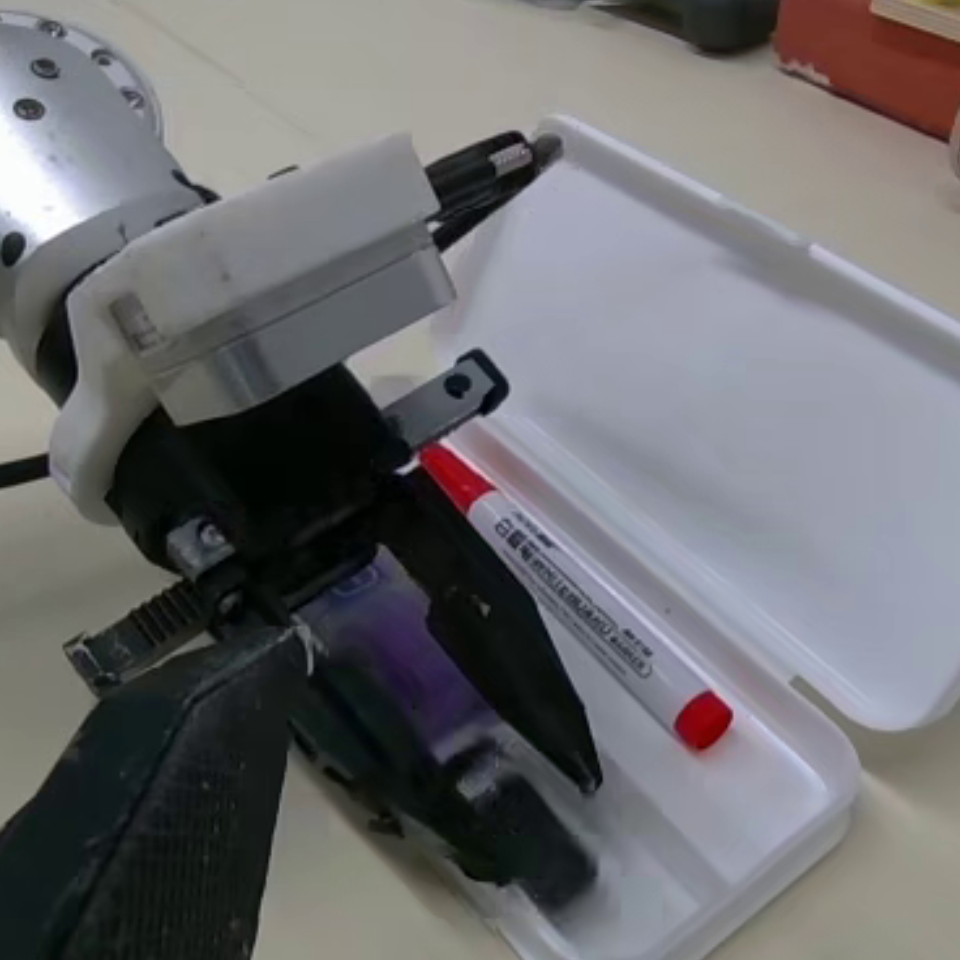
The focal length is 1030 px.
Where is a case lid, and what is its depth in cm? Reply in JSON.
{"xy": [854, 478], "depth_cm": 24.6}
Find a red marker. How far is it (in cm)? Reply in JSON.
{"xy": [564, 583], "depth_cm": 27.4}
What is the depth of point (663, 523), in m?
0.283
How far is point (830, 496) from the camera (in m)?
0.250
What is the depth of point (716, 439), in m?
0.272
